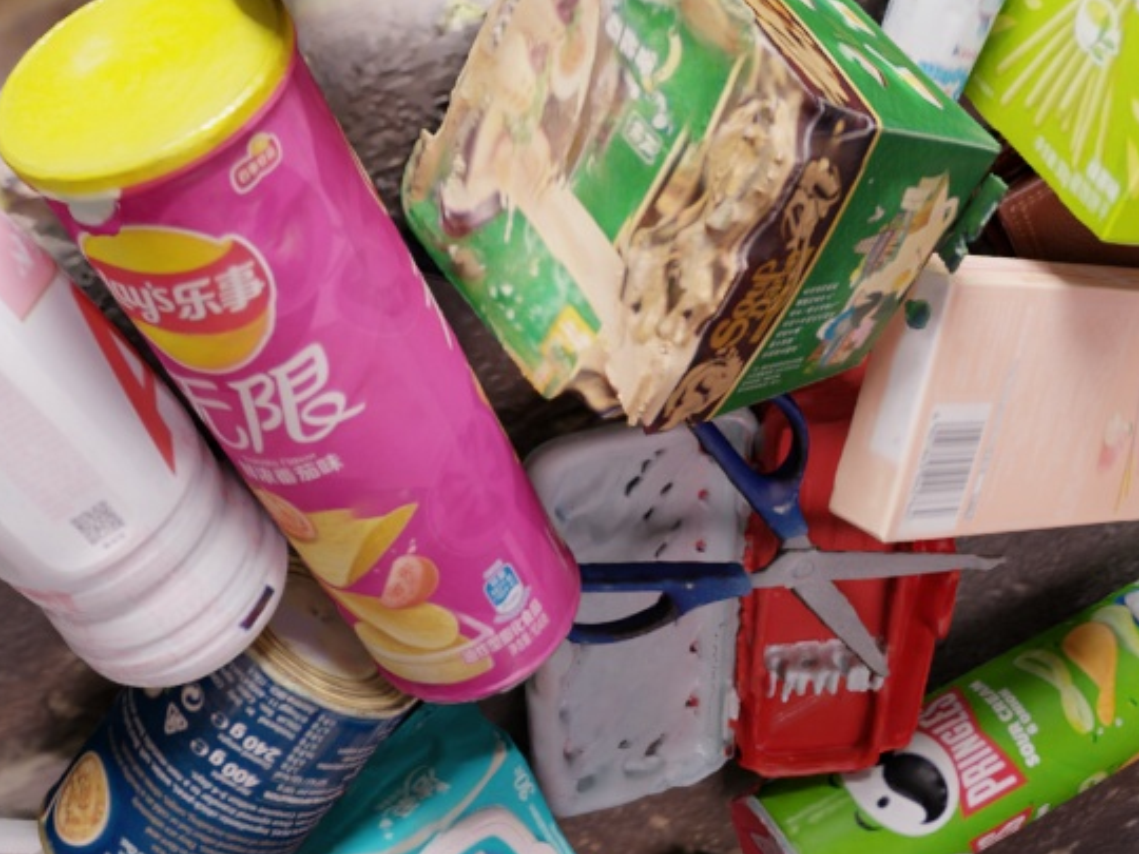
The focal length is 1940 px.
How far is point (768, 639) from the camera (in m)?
0.666
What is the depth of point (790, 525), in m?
0.625
